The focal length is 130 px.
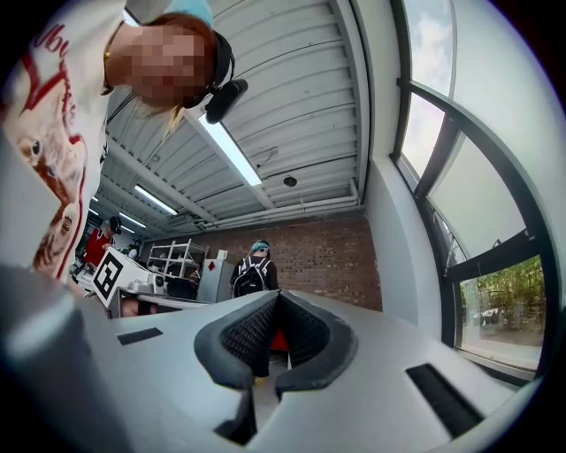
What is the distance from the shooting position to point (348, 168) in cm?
206.3

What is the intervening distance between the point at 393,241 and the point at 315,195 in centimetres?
179.5

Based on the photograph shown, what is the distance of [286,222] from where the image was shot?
2958 mm

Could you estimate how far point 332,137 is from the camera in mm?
1622

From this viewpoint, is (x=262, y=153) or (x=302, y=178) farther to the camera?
(x=302, y=178)

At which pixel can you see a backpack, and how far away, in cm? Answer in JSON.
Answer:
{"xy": [254, 269], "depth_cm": 121.0}

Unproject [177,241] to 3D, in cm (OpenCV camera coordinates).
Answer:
(-387.3, 71.4, 422.3)

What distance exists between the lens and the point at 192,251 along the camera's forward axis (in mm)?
3240

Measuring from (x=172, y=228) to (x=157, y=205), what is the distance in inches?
49.79

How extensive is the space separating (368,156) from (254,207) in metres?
2.592

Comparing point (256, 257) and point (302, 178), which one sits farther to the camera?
point (302, 178)

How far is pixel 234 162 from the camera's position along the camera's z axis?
1703 mm

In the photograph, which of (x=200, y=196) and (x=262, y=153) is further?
(x=200, y=196)

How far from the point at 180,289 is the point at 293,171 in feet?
10.246

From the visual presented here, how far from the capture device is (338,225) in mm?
2475

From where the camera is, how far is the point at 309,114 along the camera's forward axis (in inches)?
53.66

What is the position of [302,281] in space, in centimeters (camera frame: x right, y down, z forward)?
(39.5, 105.0, 223.6)

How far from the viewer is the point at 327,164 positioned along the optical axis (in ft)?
6.696
